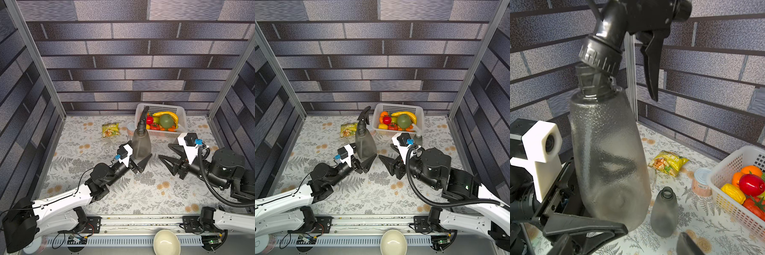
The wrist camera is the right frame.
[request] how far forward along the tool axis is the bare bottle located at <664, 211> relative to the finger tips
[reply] 259 mm.
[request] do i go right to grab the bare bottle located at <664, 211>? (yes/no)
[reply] yes
